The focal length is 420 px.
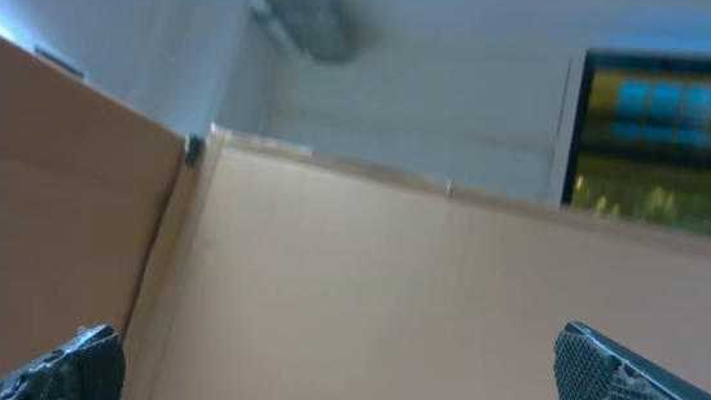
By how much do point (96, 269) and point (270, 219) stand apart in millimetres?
304

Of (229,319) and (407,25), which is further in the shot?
(407,25)

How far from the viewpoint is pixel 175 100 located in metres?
2.50

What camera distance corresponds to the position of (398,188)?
2.541 ft

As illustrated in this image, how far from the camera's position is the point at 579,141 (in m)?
2.01

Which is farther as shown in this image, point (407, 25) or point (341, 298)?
point (407, 25)

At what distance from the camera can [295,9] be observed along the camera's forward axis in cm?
246.9

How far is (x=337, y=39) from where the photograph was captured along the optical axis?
2.60m

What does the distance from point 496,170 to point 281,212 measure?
1723mm

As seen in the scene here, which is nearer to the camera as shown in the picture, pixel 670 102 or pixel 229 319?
pixel 229 319

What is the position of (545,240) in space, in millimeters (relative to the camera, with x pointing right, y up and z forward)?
(316, -67, 706)

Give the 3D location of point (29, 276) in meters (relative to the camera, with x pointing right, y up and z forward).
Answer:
(-0.447, -0.105, 0.557)

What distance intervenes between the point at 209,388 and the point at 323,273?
0.31 m

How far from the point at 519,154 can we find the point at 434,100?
573mm

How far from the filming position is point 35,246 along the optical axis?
1.832ft

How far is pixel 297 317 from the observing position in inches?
30.42

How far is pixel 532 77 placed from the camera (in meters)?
2.31

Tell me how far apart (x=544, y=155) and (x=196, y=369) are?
78.39 inches

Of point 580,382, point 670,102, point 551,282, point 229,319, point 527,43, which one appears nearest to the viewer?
point 580,382

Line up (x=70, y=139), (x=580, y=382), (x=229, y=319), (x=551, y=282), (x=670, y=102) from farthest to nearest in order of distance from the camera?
(x=670, y=102)
(x=229, y=319)
(x=551, y=282)
(x=70, y=139)
(x=580, y=382)

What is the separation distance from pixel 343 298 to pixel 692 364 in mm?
541

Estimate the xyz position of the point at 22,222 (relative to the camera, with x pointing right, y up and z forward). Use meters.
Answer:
(-0.438, -0.029, 0.535)

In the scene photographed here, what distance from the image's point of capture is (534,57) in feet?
7.62
